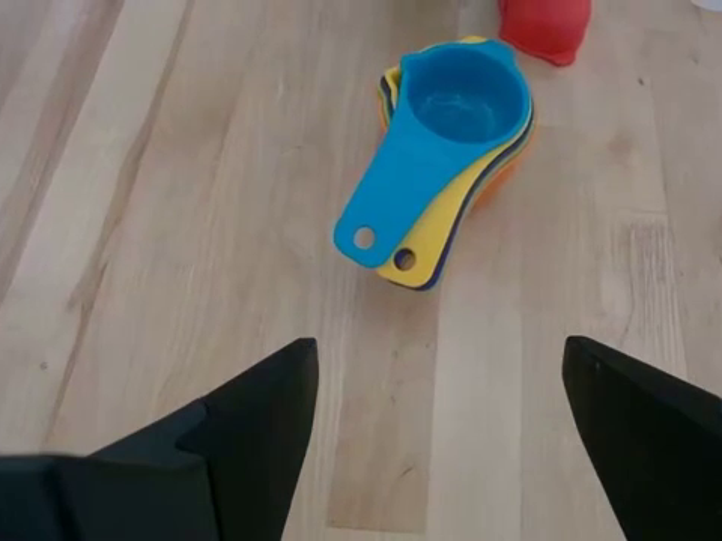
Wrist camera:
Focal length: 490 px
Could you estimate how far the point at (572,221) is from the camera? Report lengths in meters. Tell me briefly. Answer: The point at (572,221) appears at a camera distance of 0.28 m.
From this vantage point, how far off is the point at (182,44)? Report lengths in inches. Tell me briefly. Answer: The point at (182,44) appears at a camera distance of 13 in.
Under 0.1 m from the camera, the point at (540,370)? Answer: No
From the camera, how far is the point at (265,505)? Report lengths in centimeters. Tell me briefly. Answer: The range from the camera to the point at (265,505) is 8 cm.
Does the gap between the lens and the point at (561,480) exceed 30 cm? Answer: No
